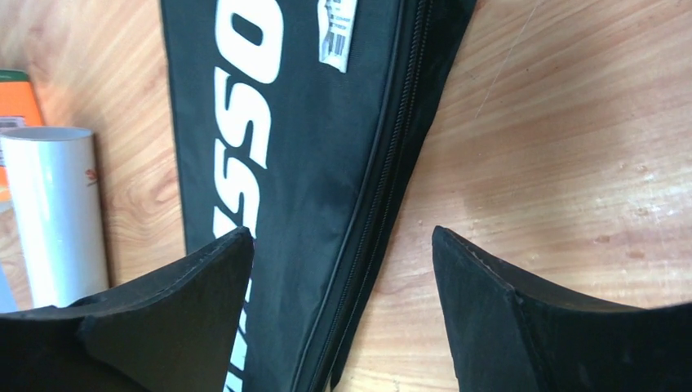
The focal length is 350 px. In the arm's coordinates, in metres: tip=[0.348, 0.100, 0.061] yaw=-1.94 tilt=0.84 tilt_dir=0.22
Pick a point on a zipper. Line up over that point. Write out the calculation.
Zipper: at (405, 113)
Where the gripper would land: (367, 217)
Gap right in the picture ≈ 0.019 m
Gap up in the picture ≈ 0.051 m
Picture right, in the arm's axes = (cos(yaw), sin(yaw)) = (cos(-1.94), sin(-1.94)) = (-0.361, -0.933)
Picture up, in the arm's axes = (-sin(yaw), cos(yaw)) = (0.933, -0.361)
Move = gap right × picture right + gap up × picture up = 0.019 × (-0.361, -0.933) + 0.051 × (0.933, -0.361) = (0.041, -0.036) m
Target = tip + move = (0.348, 0.100) + (0.041, -0.036) = (0.389, 0.064) m
Distance to move = √(0.041² + (-0.036)²) = 0.055 m
Lined up before moving (within 0.02 m)? 0.055 ≥ 0.02, so no
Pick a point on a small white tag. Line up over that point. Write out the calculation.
Small white tag: at (330, 33)
Where the gripper would land: (367, 217)
Gap right in the picture ≈ -0.013 m
Gap up in the picture ≈ 0.087 m
Picture right, in the arm's axes = (cos(yaw), sin(yaw)) = (cos(-1.94), sin(-1.94)) = (-0.361, -0.933)
Picture up, in the arm's axes = (-sin(yaw), cos(yaw)) = (0.933, -0.361)
Move = gap right × picture right + gap up × picture up = -0.013 × (-0.361, -0.933) + 0.087 × (0.933, -0.361) = (0.086, -0.019) m
Target = tip + move = (0.348, 0.100) + (0.086, -0.019) = (0.434, 0.081) m
Distance to move = √(0.086² + (-0.019)²) = 0.088 m
Lined up before moving (within 0.02 m)? 0.088 ≥ 0.02, so no
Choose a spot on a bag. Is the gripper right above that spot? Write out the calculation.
Bag: at (308, 77)
Where the gripper would land: (367, 217)
Gap right in the picture ≈ -0.029 m
Gap up in the picture ≈ 0.069 m
Picture right, in the arm's axes = (cos(yaw), sin(yaw)) = (cos(-1.94), sin(-1.94)) = (-0.361, -0.933)
Picture up, in the arm's axes = (-sin(yaw), cos(yaw)) = (0.933, -0.361)
Move = gap right × picture right + gap up × picture up = -0.029 × (-0.361, -0.933) + 0.069 × (0.933, -0.361) = (0.075, 0.002) m
Target = tip + move = (0.348, 0.100) + (0.075, 0.002) = (0.423, 0.102) m
Distance to move = √(0.075² + 0.002²) = 0.075 m
Lined up (within 0.02 m)? 0.075 ≥ 0.02, so no
